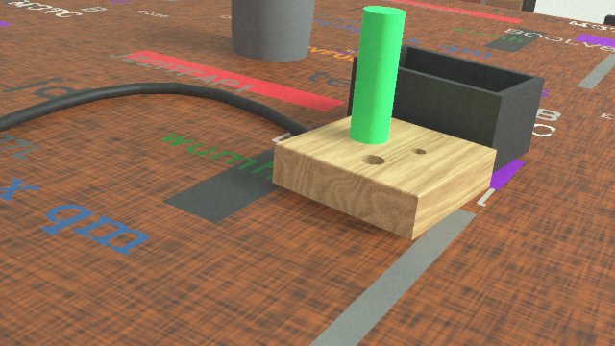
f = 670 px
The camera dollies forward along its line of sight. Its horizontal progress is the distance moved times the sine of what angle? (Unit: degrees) 66 degrees
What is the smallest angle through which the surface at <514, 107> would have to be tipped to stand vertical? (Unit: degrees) 0 degrees
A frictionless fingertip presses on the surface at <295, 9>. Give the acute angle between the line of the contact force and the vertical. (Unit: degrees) 88 degrees
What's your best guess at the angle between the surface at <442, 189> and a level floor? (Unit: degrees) 89 degrees
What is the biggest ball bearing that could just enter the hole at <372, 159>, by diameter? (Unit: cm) 1 cm
